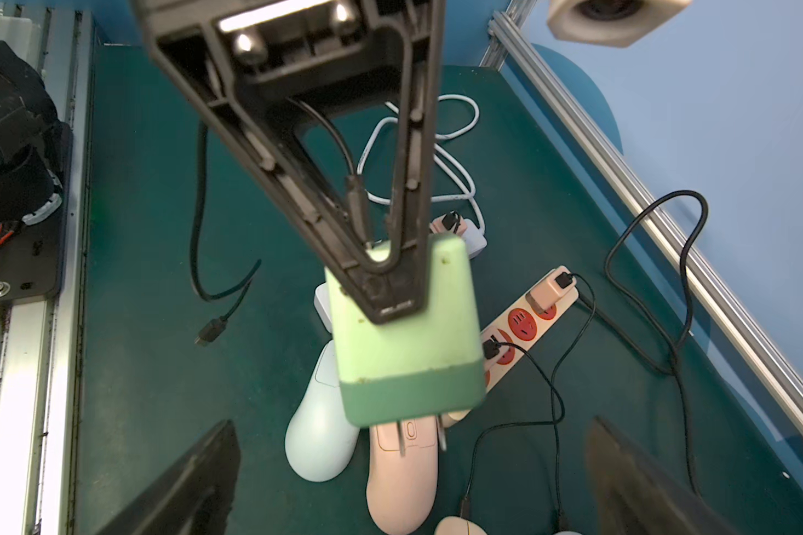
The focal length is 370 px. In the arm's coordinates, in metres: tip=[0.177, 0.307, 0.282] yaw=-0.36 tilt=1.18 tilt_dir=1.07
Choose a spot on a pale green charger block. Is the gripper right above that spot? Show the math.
Pale green charger block: at (405, 338)
Spot straight below the gripper: (294, 532)
Offset right in the picture ≈ -0.001 m
Offset up in the picture ≈ 0.028 m
Picture right, in the arm's axes = (cos(yaw), sin(yaw)) = (cos(-0.36), sin(-0.36)) = (0.936, -0.352)
Picture up, in the arm's axes = (-sin(yaw), cos(yaw)) = (0.352, 0.936)
Move = offset right * picture right + offset up * picture up = -0.001 * (0.936, -0.352) + 0.028 * (0.352, 0.936) = (0.009, 0.027) m
Target = tip + move = (0.177, 0.307) + (0.009, 0.027) = (0.186, 0.334) m
Distance to move = sqrt(0.009^2 + 0.027^2) = 0.028 m
Lined up (within 0.02 m)? 0.028 >= 0.02, so no
